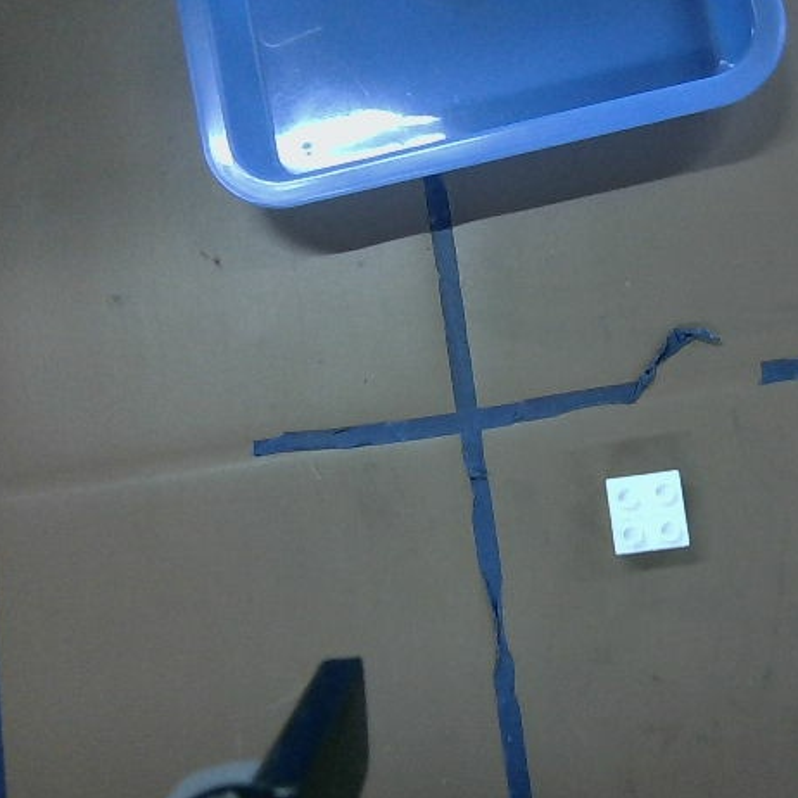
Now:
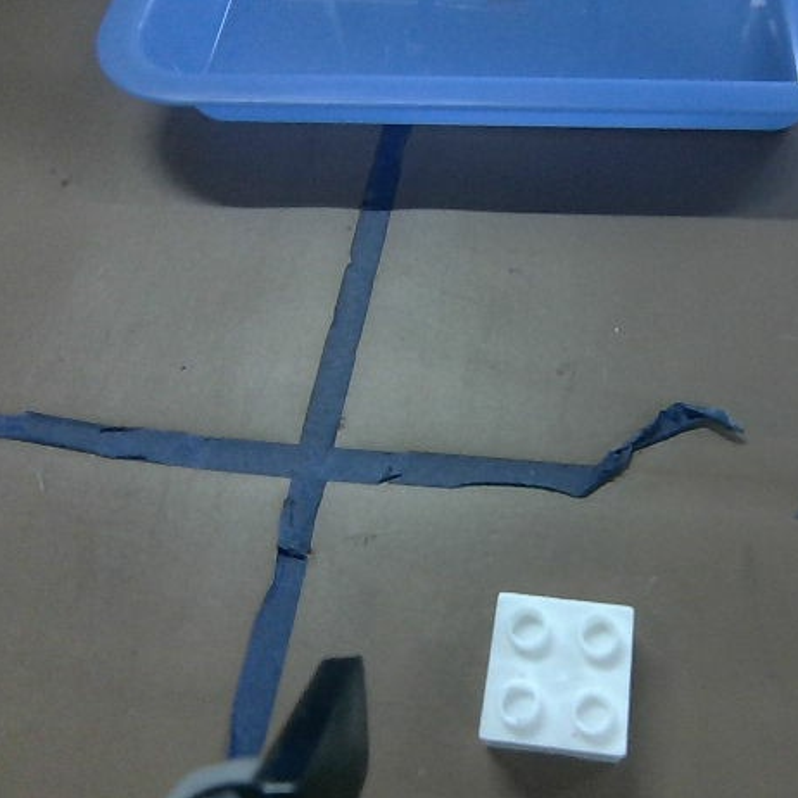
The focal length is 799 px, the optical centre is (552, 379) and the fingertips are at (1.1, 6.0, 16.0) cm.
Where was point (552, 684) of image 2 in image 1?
[645, 520]
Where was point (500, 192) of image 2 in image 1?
[521, 193]
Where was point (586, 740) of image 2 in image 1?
[669, 542]
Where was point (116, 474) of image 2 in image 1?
[357, 457]
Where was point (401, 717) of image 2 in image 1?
[568, 548]
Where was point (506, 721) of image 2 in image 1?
[628, 544]
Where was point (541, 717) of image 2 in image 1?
[644, 538]
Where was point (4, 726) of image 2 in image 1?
[363, 605]
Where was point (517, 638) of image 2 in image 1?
[621, 503]
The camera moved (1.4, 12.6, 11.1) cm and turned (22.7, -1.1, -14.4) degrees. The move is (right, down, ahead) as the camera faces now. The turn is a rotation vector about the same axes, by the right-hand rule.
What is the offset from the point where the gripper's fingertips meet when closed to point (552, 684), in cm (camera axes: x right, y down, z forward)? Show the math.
Match in image 1: (645, 520)
Lens distortion: small
Without the rotation = (645, 520) rotated by (-22.7, 1.1, 14.4) degrees = (589, 915)
Disparity in y = 915 - 684 = 231 px
Pixels from centre = 915 - 379 = 536 px
Depth = (focal length × move down - pixels from centre × move ahead) / disparity = (799 × 12.6 - 536 × 11.1) / 231 = (10067.4 - 5949.6) / 231 = 4117.8 / 231 = 17.8 cm
Right of the camera = (x - centre x) × depth / focal length = (552 - 552) × 17.8 / 799 = 0.0 cm
Down from the camera = (y - centre y) × depth / focal length = (684 - 379) × 17.8 / 799 = 6.8 cm
From the fingertips = (right, down, depth) - fingertips = (0.0, 6.8, 17.8) - (1.1, 6.0, 16.0) = (-1.1, 0.8, 1.8) cm
Between the fingers? no
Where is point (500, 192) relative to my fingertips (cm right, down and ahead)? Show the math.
Match in image 1: (521, 193)
Lens distortion: small
Without the rotation = (521, 193) rotated by (-22.7, 1.1, 14.4) degrees = (544, 511)
Disparity in y = 511 - 192 = 319 px
Pixels from centre = 511 - 379 = 132 px
Depth = (focal length × move down - pixels from centre × move ahead) / disparity = (799 × 12.6 - 132 × 11.1) / 319 = (10067.4 - 1465.2) / 319 = 8602.2 / 319 = 27.0 cm
Right of the camera = (x - centre x) × depth / focal length = (500 - 552) × 27.0 / 799 = -1.8 cm
Down from the camera = (y - centre y) × depth / focal length = (192 - 379) × 27.0 / 799 = -6.3 cm
From the fingertips = (right, down, depth) - fingertips = (-1.8, -6.3, 27.0) - (1.1, 6.0, 16.0) = (-2.9, -12.3, 11.0) cm
Between the fingers? no
